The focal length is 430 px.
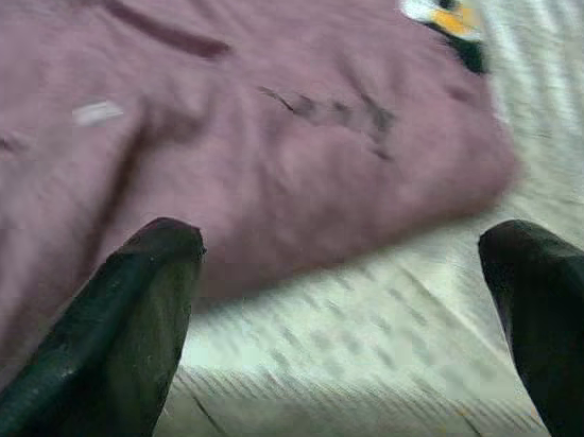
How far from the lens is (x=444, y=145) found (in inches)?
9.44

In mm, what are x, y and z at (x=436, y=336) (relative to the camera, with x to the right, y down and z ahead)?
(81, 66, 242)

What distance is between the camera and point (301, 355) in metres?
0.233

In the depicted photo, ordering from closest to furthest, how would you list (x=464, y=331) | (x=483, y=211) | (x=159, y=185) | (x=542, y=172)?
(x=159, y=185) < (x=464, y=331) < (x=483, y=211) < (x=542, y=172)

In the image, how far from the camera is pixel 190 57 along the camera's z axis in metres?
0.331

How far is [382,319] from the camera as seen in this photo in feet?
0.807

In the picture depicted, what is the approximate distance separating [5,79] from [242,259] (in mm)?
228

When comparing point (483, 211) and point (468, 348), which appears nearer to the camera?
point (468, 348)

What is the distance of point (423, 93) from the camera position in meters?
0.247

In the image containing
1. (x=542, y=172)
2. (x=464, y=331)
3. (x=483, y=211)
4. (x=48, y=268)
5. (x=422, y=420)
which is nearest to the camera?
(x=48, y=268)

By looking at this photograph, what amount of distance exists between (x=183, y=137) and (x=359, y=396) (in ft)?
0.513

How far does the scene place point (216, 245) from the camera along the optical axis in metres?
0.201

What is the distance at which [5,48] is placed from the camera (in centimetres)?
32.3

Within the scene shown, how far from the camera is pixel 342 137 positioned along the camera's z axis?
22.3cm

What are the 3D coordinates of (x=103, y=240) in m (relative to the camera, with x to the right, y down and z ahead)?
(-0.079, 0.009, 0.186)

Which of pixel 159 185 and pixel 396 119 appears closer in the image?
pixel 159 185

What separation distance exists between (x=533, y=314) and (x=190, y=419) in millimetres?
192

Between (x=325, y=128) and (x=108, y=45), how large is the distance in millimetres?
206

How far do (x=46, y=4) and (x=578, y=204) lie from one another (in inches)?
17.04

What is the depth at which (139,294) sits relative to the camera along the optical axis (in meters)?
0.068

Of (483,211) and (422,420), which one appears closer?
(422,420)

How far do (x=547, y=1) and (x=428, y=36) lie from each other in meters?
0.199

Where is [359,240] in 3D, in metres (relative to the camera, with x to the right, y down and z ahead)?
(0.038, 0.012, 0.241)
